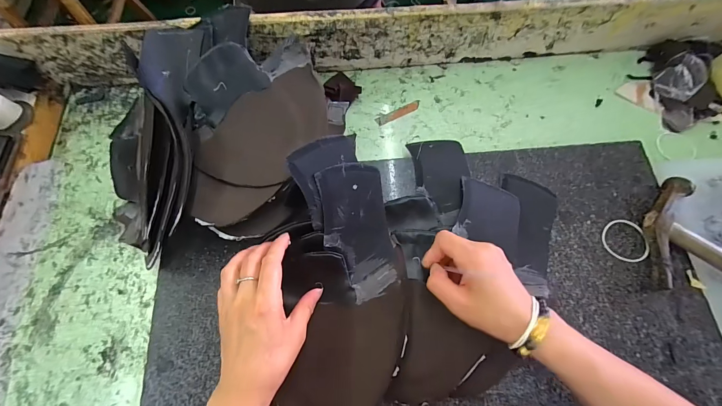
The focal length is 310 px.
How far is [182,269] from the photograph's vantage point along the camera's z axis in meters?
0.377

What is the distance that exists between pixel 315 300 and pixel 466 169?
25.1 cm

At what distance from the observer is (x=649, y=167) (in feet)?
1.333

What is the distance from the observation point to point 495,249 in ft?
0.976

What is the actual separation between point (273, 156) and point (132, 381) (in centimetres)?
31.6

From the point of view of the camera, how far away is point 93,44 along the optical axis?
434 millimetres

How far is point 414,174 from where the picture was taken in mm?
410

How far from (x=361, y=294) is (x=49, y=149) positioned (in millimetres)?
532

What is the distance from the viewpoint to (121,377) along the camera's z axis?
1.203 ft

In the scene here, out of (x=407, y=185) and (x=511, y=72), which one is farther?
(x=511, y=72)

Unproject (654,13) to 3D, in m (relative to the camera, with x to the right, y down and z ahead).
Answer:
(0.420, -0.272, 0.442)

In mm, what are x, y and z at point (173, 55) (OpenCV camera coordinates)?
(-242, -190, 399)

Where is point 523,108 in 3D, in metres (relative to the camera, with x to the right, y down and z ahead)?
(0.250, -0.145, 0.475)

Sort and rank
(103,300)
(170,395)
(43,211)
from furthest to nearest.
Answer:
1. (43,211)
2. (103,300)
3. (170,395)

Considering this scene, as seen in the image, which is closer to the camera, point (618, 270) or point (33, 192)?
point (618, 270)

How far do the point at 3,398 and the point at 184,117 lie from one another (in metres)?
0.390

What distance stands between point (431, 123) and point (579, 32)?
0.262 m

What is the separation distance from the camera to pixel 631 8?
1.409 feet

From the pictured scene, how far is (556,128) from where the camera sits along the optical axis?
1.513 feet

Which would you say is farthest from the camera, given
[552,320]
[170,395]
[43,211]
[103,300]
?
[43,211]

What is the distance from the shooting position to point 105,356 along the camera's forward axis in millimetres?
373

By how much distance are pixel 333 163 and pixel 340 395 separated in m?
0.234

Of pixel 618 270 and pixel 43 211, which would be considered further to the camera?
pixel 43 211
